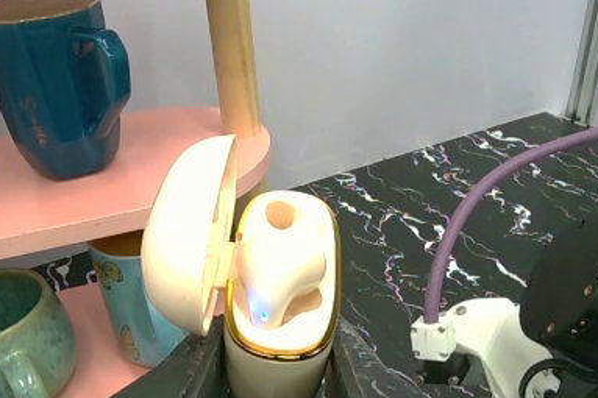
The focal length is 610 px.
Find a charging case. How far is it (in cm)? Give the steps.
Pixel: (275, 367)
Edge pixels: (169, 171), (327, 358)
Apparent size = √((327 − 169)² + (358 − 171)²) = 245 px
Physical size ≈ 5.0 cm
Depth = focal length × physical size ÷ apparent size = 610 × 5.0 ÷ 245 = 12.4 cm
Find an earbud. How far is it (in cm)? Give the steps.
Pixel: (278, 264)
Edge pixels: (245, 286), (325, 264)
Apparent size = √((325 − 245)² + (286 − 264)²) = 83 px
Physical size ≈ 1.7 cm
Depth = focal length × physical size ÷ apparent size = 610 × 1.7 ÷ 83 = 12.5 cm
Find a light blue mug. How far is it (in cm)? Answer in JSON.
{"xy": [133, 316], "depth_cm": 46.5}
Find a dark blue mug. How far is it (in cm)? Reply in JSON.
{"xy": [53, 63], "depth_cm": 36.9}
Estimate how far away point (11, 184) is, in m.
0.429
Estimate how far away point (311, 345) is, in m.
0.116
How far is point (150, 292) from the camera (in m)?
0.112
